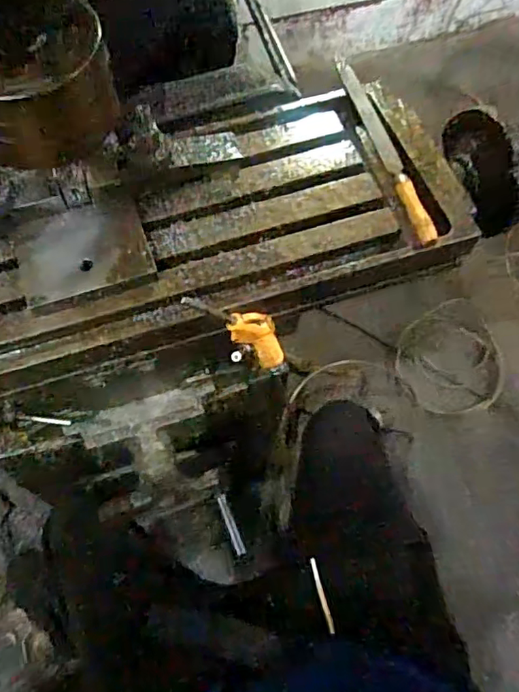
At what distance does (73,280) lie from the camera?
1.701 feet

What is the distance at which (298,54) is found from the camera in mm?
1855

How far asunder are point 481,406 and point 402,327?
0.28 m

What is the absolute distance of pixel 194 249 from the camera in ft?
1.83

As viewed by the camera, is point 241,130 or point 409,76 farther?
point 409,76

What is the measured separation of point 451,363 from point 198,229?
106.6 centimetres

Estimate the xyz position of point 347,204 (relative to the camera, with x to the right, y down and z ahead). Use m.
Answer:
(0.090, -0.148, 0.582)

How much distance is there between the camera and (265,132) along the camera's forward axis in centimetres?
62.4

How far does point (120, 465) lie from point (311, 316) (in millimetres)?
914

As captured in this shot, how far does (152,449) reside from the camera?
0.66 meters

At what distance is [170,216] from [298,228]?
0.14m

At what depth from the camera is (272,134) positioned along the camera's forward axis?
620 millimetres

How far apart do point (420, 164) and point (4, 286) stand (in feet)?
1.53

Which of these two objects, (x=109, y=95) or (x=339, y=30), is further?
(x=339, y=30)

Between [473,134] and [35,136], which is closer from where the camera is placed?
[35,136]

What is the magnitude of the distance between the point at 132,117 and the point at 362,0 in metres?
1.62

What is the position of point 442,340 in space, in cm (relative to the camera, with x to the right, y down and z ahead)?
(46.6, -1.6, 146.8)

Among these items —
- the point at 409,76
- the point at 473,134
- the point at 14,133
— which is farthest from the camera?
the point at 409,76

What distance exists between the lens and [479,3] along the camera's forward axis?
77.68 inches

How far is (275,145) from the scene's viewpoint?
0.61 meters

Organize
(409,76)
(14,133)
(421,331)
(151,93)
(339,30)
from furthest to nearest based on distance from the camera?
(409,76) > (339,30) > (421,331) > (151,93) > (14,133)

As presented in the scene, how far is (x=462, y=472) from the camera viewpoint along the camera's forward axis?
152.4 centimetres

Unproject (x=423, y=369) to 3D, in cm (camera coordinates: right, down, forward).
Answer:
(42.5, 6.1, 149.1)
